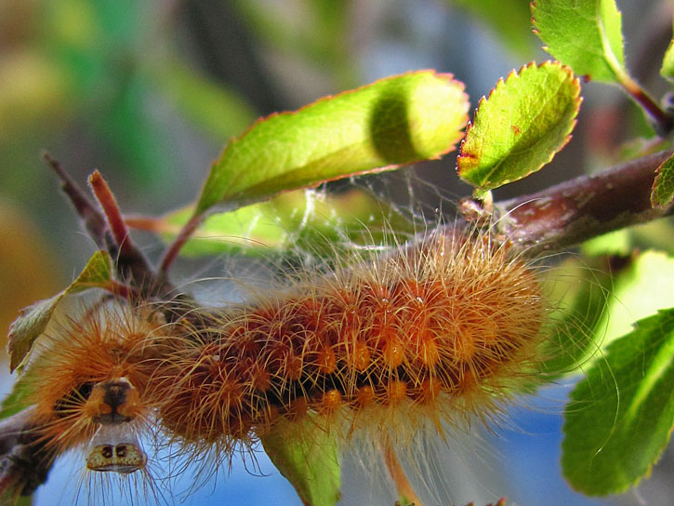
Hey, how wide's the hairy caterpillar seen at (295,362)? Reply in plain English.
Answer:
1.0 centimeters or so.
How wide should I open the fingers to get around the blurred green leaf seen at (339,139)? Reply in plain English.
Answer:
Looks like 0.6 centimeters.
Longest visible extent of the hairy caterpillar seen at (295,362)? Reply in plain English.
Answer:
3.5 centimeters or so.
